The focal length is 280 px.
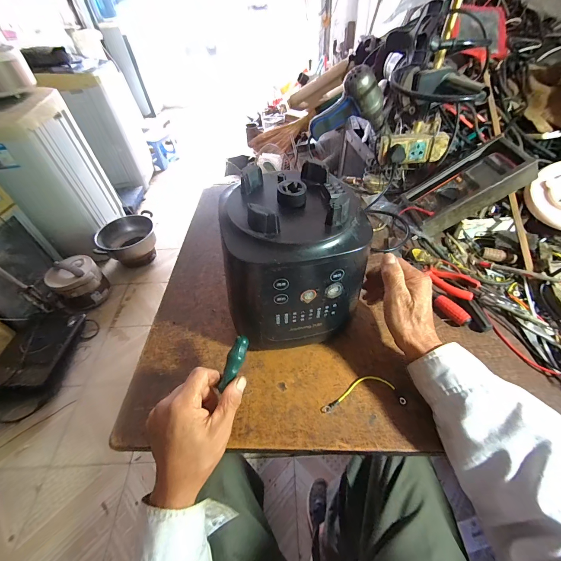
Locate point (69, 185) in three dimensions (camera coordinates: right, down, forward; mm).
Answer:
(-1077, -486, 1424)

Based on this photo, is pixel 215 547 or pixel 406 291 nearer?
pixel 406 291

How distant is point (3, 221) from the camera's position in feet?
3.98

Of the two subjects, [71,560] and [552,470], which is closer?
[552,470]

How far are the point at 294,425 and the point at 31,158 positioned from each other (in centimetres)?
162.0

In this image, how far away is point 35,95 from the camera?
52.66 inches

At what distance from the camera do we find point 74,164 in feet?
4.83

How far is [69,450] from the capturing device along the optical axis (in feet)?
3.46

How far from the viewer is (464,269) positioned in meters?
0.52

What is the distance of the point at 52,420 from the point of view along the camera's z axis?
1.11 meters

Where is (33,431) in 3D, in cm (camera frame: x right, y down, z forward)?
(-95.7, 58.4, 108.2)

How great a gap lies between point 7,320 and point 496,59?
2006mm

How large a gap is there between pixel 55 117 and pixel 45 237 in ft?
1.96

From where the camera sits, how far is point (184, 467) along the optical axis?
28.1 centimetres

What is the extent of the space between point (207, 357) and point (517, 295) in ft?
1.73

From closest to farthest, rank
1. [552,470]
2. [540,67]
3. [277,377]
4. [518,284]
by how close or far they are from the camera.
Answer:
[552,470]
[277,377]
[518,284]
[540,67]

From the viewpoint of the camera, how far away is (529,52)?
0.71m

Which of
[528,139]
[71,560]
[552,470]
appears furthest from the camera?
[71,560]

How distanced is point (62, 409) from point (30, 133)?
119.1cm

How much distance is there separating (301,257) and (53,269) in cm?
156.3

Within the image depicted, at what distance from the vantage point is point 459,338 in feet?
1.43

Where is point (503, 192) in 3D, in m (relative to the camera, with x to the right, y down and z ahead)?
(0.415, -0.165, 0.520)

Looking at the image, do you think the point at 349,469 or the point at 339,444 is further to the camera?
the point at 349,469
